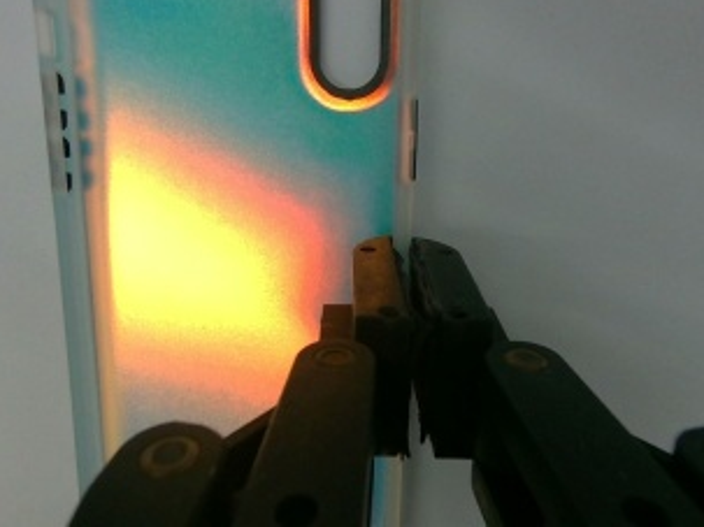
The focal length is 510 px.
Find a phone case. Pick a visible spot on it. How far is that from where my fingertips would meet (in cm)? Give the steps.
Where the fingertips would meet: pixel (399, 277), depth ≈ 11.2 cm
Phone case: pixel (235, 165), depth ≈ 10.7 cm
Forward = object depth - fingertip depth = 10.7 - 11.2 = -0.5 cm
Right of the fingertips ≈ -3.5 cm
Down from the fingertips ≈ -2.4 cm
Distance = √(forward² + right² + down²) = √((-0.5)² + (-3.5)² + (-2.4)²) = 4.3 cm
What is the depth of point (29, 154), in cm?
11.0
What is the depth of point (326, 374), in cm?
6.2
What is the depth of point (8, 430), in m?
0.123
